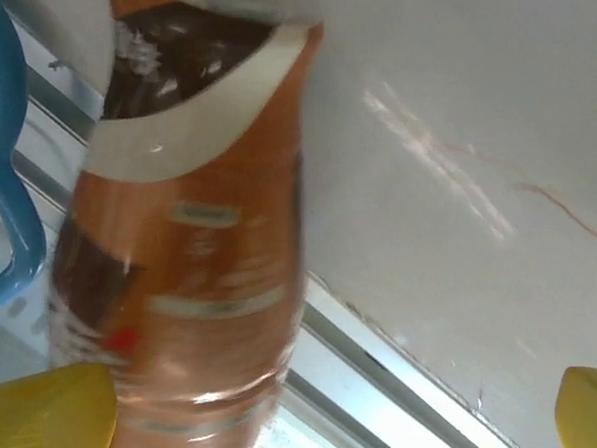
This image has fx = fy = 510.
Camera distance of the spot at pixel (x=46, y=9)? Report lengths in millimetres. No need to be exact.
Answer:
124
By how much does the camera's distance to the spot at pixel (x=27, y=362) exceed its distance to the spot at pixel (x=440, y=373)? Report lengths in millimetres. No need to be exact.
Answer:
71
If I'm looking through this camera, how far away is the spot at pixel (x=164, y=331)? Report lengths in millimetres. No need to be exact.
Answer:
98
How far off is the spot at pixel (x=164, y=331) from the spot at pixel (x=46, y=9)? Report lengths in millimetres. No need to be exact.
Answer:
84
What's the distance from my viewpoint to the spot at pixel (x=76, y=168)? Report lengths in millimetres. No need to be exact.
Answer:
152
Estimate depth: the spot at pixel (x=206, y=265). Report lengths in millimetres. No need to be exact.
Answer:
94
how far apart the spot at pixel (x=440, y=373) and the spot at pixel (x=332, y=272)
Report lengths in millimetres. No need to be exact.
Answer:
50
